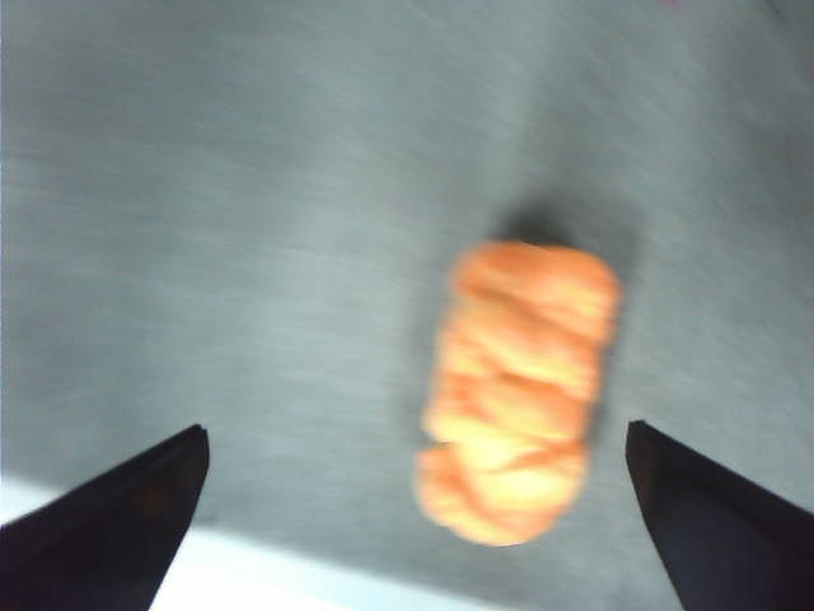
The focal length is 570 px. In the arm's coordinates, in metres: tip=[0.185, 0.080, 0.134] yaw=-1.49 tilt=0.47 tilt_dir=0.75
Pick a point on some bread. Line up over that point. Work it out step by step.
Bread: pixel (520, 393)
Where the gripper would land: (491, 384)
Gap right in the image ~ 0.011 m
Gap up in the image ~ -0.003 m
Image right, in the arm's axes = (cos(yaw), sin(yaw)) = (cos(-1.49), sin(-1.49)) = (0.081, -0.997)
Image up, in the arm's axes = (-sin(yaw), cos(yaw)) = (0.997, 0.081)
Move = gap right * image right + gap up * image up = 0.011 * (0.081, -0.997) + (-0.003) * (0.997, 0.081) = (-0.002, -0.011) m
Target = tip + move = (0.185, 0.080) + (-0.002, -0.011) = (0.183, 0.069) m
Distance to move = sqrt((-0.002)**2 + (-0.011)**2) = 0.011 m
Lined up before moving (within 0.02 m)? 0.011 < 0.02, so yes
